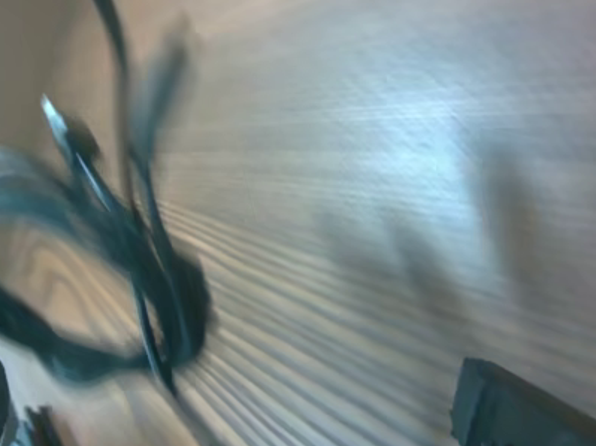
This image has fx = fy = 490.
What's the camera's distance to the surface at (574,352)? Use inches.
About 5.4 inches from the camera.
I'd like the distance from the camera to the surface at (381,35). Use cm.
Looks like 20.8 centimeters.
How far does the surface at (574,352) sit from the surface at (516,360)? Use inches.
Somewhere around 0.6 inches.
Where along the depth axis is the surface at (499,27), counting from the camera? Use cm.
The camera is 16.8 centimeters from the surface at (499,27).
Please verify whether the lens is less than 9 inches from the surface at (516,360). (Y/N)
Y.
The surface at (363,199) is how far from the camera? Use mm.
The camera is 200 millimeters from the surface at (363,199).
